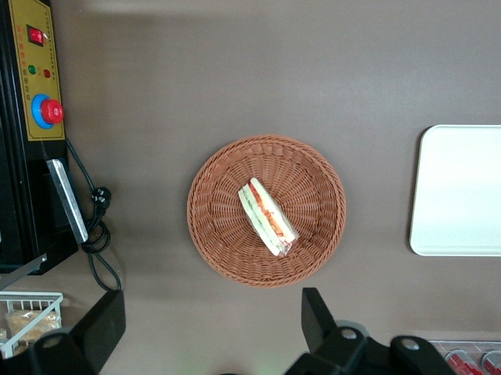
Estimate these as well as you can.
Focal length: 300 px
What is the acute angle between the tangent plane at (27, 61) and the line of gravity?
2°.

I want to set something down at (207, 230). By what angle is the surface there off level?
53°.

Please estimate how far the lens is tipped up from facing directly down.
11°.

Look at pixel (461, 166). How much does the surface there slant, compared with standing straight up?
90°.

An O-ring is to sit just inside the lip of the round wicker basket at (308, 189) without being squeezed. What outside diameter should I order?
10.9 inches.

